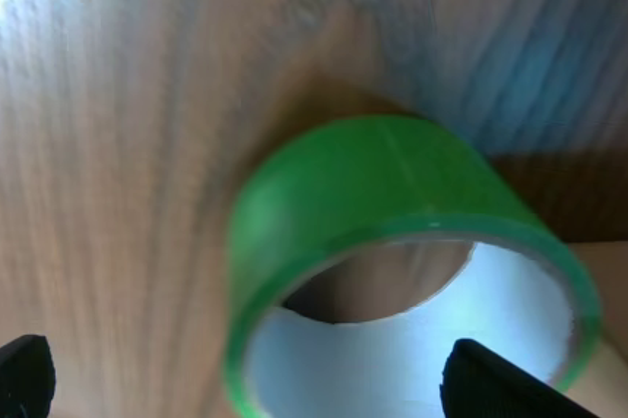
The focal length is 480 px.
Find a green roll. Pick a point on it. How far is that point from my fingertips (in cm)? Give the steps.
Where the fingertips would meet: at (239, 364), depth ≈ 9.5 cm
Green roll: at (387, 196), depth ≈ 10.8 cm
Forward = object depth − fingertip depth = 10.8 − 9.5 = 1.3 cm
Right of the fingertips ≈ 3.4 cm
Down from the fingertips ≈ -3.4 cm
Total distance = √(forward² + right² + down²) = √(1.3² + 3.4² + (-3.4)²) = 5.0 cm
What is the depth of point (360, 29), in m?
0.125
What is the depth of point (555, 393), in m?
0.071
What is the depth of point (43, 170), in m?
0.149
